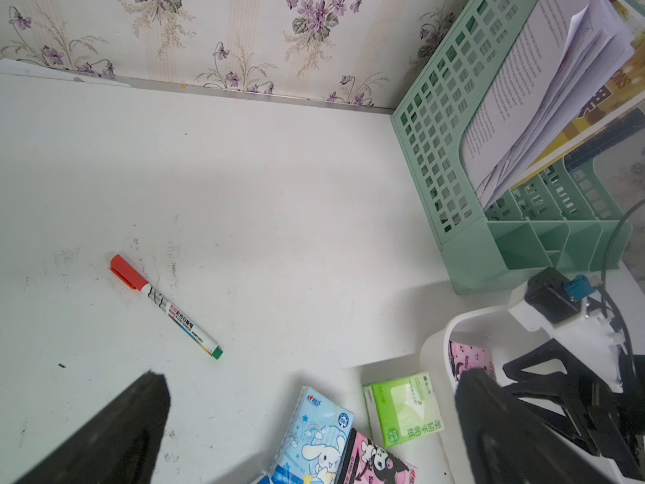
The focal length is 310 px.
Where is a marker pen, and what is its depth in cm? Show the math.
Pixel: (120, 266)
Edges: (112, 259), (219, 356)
Size in pixels = √((219 − 112)² + (356 − 259)²) = 144 px
Real size ≈ 14.2 cm
Depth = focal length × real size / size in pixels = 310 × 14.2 / 144 = 30.6 cm
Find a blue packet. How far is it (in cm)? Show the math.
Pixel: (306, 464)
Edges: (286, 434), (341, 457)
Size in pixels = √((341 − 286)² + (457 − 434)²) = 60 px
Real size ≈ 5.5 cm
Depth = focal length × real size / size in pixels = 310 × 5.5 / 60 = 28.4 cm
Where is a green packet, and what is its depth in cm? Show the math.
Pixel: (400, 402)
Edges: (369, 418), (436, 400)
Size in pixels = √((436 − 369)² + (418 − 400)²) = 69 px
Real size ≈ 7.5 cm
Depth = focal length × real size / size in pixels = 310 × 7.5 / 69 = 33.7 cm
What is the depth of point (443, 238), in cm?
45.4
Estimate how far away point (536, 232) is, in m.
0.45
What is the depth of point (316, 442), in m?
0.28
